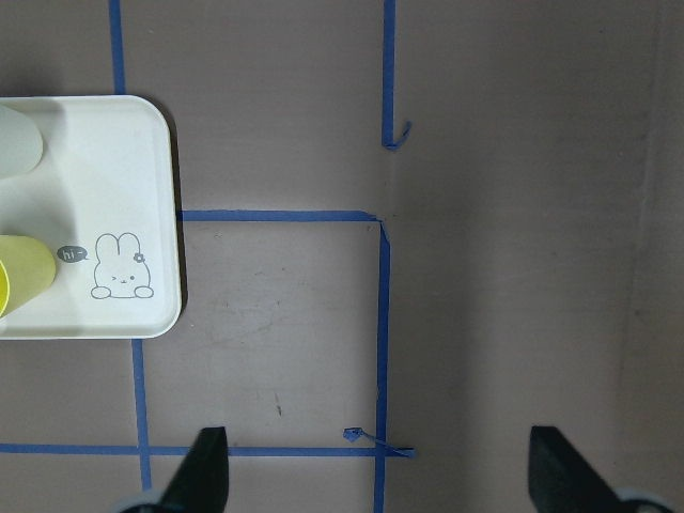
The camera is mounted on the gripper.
<question>By how much should the gripper move forward to bring its tips level with the paper cup near 27,262?
1) 26.2 centimetres
2) 264.3 centimetres
3) 122.2 centimetres
4) 56.6 centimetres</question>
<answer>1</answer>
<question>If I want the fingers aimed exactly at the paper cup near 27,262, how do I shift them without going forward?
1) right: 28.4 centimetres / up: 2.5 centimetres
2) right: 28.4 centimetres / down: 2.5 centimetres
3) left: 28.4 centimetres / down: 2.5 centimetres
4) left: 28.4 centimetres / up: 2.5 centimetres</question>
<answer>4</answer>
